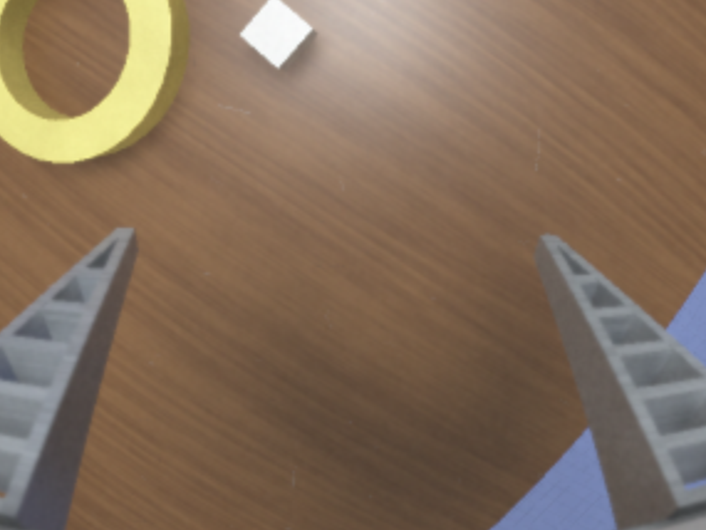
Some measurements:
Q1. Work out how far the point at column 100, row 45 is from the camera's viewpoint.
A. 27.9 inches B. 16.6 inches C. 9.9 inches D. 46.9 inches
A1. C. 9.9 inches

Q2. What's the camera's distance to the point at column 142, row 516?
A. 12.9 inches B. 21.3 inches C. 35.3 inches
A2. A. 12.9 inches

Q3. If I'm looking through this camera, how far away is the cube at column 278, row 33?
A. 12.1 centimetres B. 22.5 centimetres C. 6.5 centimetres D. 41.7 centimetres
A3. B. 22.5 centimetres

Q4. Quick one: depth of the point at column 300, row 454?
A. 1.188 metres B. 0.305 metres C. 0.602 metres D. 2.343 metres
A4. B. 0.305 metres

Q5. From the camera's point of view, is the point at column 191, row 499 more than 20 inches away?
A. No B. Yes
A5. A. No

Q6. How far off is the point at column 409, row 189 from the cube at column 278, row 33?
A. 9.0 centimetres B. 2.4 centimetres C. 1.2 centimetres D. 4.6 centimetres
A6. A. 9.0 centimetres

